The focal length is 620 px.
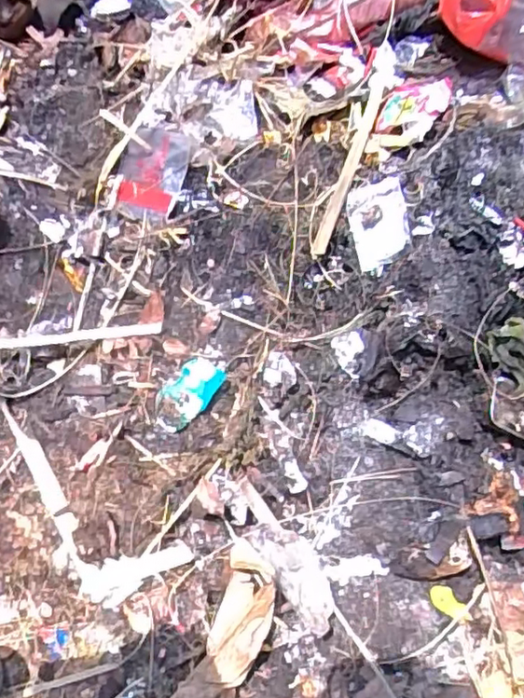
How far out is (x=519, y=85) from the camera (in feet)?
3.371

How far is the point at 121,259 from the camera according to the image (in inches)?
41.21

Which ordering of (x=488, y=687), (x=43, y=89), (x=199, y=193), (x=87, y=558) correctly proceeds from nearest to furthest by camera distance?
(x=488, y=687), (x=87, y=558), (x=199, y=193), (x=43, y=89)

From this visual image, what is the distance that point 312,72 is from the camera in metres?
1.100

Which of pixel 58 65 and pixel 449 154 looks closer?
pixel 449 154

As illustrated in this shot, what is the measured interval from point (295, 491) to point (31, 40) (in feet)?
3.727

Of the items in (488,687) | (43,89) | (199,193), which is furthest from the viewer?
(43,89)

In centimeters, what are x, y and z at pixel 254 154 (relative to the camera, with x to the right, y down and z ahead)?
(-1.3, -32.7, 105.0)

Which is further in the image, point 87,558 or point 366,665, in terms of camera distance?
point 87,558

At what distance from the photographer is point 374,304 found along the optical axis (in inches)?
36.55

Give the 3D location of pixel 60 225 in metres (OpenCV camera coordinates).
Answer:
(-0.372, -0.228, 1.157)

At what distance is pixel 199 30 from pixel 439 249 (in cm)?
60.7

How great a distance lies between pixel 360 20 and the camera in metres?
1.100

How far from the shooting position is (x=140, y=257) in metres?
1.036

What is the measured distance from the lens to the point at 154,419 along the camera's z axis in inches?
37.00

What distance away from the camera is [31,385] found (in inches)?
39.62

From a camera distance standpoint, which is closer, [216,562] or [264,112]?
[216,562]

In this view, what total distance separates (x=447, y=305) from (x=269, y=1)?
65.3cm

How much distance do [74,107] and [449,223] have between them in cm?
78.4

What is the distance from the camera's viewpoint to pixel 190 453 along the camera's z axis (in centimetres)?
90.2

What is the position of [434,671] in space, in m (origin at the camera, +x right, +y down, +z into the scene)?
(0.221, 0.412, 0.773)

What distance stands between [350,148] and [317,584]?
0.681 metres

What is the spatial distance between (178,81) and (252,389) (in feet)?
1.891
